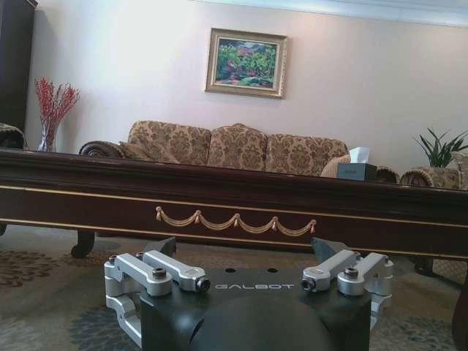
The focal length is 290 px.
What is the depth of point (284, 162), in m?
2.58
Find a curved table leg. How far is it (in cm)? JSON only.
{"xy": [83, 248], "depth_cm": 147.8}
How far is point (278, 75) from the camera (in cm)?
291.9
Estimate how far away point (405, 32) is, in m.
2.96
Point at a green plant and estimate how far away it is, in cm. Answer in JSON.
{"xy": [437, 151], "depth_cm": 272.4}
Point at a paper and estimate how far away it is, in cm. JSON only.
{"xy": [360, 153], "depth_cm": 119.3}
